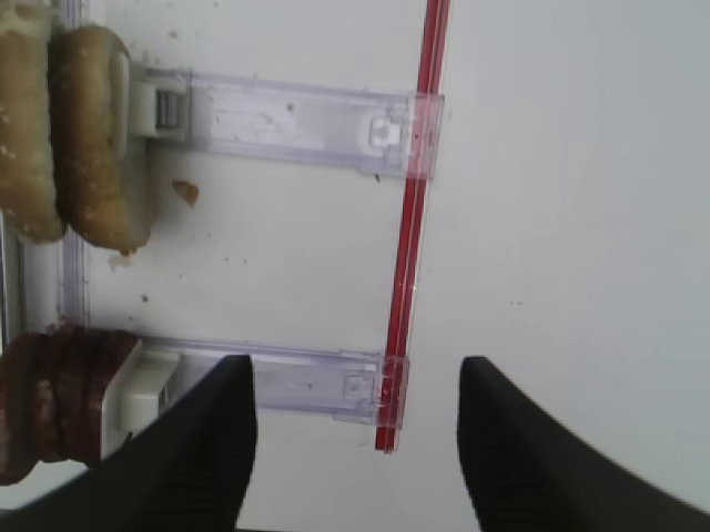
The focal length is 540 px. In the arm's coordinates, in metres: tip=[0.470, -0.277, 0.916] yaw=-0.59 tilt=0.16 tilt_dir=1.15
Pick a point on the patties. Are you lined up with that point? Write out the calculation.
Patties: at (50, 400)
Where the gripper would land: (363, 247)
Error right in the image ≈ -0.126 m
Error up in the image ≈ -0.052 m
Image right, in the arm's axes = (cos(yaw), sin(yaw)) = (cos(-0.59), sin(-0.59)) = (0.831, -0.556)
Image up, in the arm's axes = (-sin(yaw), cos(yaw)) = (0.556, 0.831)
Move = error right × image right + error up × image up = -0.126 × (0.831, -0.556) + (-0.052) × (0.556, 0.831) = (-0.134, 0.027) m
Goal = tip + move = (0.470, -0.277) + (-0.134, 0.027) = (0.336, -0.250) m
Distance to move = √((-0.134)² + 0.027²) = 0.137 m
Lined up (within 0.02 m)? 0.137 ≥ 0.02, so no
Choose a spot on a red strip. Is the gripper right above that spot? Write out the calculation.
Red strip: at (411, 233)
Where the gripper would land: (363, 247)
Error right in the image ≈ 0.024 m
Error up in the image ≈ 0.008 m
Image right, in the arm's axes = (cos(yaw), sin(yaw)) = (cos(-0.59), sin(-0.59)) = (0.831, -0.556)
Image up, in the arm's axes = (-sin(yaw), cos(yaw)) = (0.556, 0.831)
Move = error right × image right + error up × image up = 0.024 × (0.831, -0.556) + 0.008 × (0.556, 0.831) = (0.024, -0.007) m
Goal = tip + move = (0.470, -0.277) + (0.024, -0.007) = (0.494, -0.284) m
Distance to move = √(0.024² + (-0.007)²) = 0.025 m
Lined up (within 0.02 m)? 0.025 ≥ 0.02, so no
